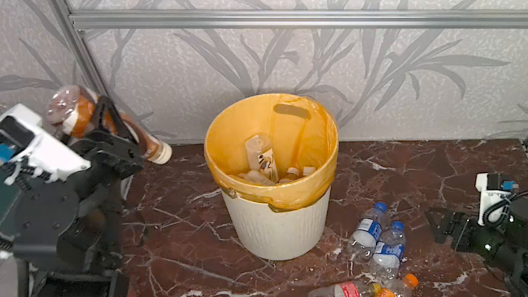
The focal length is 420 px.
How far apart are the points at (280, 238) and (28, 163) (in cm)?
53.6
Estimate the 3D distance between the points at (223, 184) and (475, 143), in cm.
79.7
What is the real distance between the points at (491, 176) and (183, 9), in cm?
74.3
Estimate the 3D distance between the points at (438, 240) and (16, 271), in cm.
60.1
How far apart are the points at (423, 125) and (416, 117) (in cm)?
3.8
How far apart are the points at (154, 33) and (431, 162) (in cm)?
78.8
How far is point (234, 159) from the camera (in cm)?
96.7
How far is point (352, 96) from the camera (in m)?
1.157
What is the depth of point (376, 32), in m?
1.012
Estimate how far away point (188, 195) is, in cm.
111.5
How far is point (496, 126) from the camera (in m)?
1.239
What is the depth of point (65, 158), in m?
0.458
